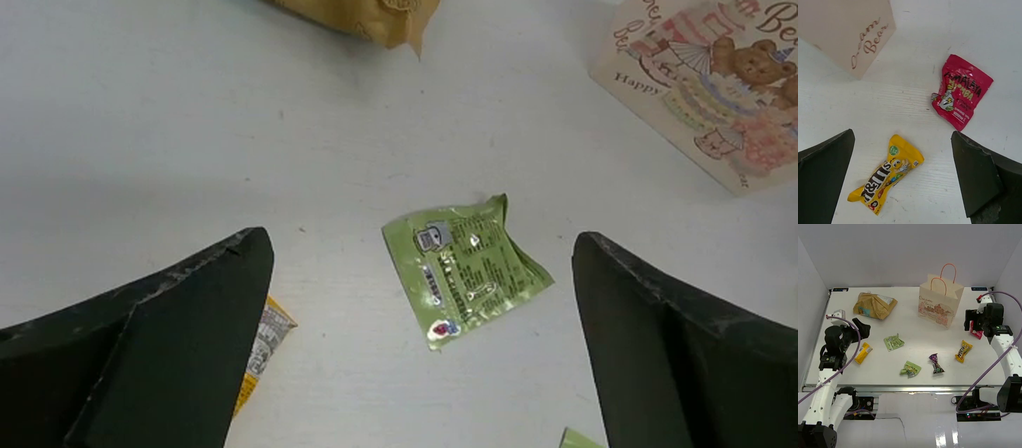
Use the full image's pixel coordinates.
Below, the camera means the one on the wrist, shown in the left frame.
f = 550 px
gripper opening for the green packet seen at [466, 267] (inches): 3.3
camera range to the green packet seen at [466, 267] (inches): 15.5
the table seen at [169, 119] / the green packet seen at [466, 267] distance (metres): 0.219
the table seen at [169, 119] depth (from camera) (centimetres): 34.1
